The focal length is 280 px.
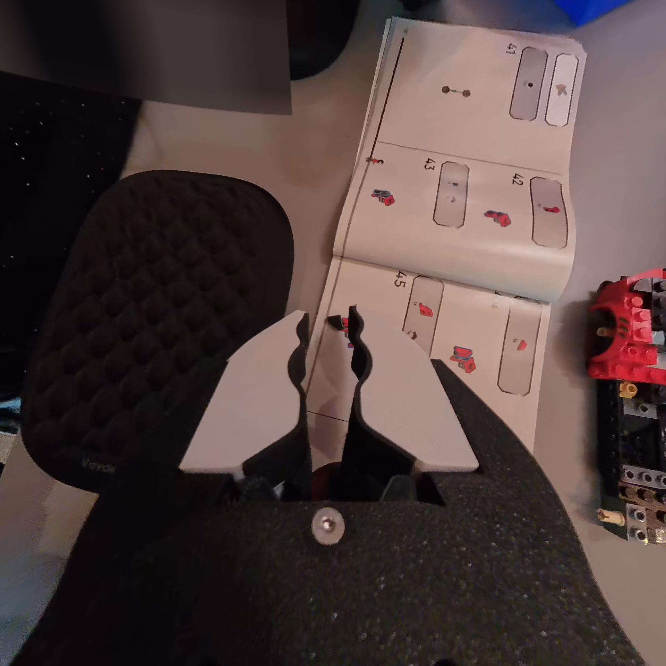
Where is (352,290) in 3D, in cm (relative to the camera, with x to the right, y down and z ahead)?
(1.1, -2.5, 16.5)

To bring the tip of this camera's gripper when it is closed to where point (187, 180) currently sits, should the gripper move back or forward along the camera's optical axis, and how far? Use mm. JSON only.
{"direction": "forward", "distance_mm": 21}

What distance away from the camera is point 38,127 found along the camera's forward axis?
0.151 m

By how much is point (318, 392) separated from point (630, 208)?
0.706 feet

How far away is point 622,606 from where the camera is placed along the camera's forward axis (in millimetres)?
132

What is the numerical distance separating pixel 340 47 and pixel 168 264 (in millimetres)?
191

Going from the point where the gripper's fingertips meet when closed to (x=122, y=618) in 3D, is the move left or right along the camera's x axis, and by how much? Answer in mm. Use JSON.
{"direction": "left", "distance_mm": 29}

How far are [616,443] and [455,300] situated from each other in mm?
102

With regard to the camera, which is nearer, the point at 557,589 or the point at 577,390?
the point at 557,589

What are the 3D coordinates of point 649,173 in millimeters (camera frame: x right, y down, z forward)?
(193, -97, 171)

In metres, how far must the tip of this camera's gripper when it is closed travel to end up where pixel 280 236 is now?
0.057

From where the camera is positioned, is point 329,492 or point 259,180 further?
point 259,180

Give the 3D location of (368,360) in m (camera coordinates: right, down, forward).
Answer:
(0.012, 0.009, 0.093)

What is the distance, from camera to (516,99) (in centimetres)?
18.2

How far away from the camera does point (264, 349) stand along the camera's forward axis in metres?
0.099

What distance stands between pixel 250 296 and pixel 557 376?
172 mm

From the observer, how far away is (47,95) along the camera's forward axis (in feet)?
0.502

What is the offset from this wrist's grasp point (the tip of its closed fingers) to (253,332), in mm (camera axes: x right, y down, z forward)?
(-41, 9, 4)

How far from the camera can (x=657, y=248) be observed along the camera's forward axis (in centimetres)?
16.2

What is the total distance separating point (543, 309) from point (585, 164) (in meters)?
0.101

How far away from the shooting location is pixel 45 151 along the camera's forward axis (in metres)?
0.156

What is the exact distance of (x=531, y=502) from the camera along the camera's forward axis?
5.6 centimetres

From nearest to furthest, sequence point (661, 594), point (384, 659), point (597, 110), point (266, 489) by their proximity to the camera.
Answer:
1. point (384, 659)
2. point (266, 489)
3. point (661, 594)
4. point (597, 110)

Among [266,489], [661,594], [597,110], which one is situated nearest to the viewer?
[266,489]

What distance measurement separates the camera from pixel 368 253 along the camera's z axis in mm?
162

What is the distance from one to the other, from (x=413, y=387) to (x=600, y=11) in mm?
296
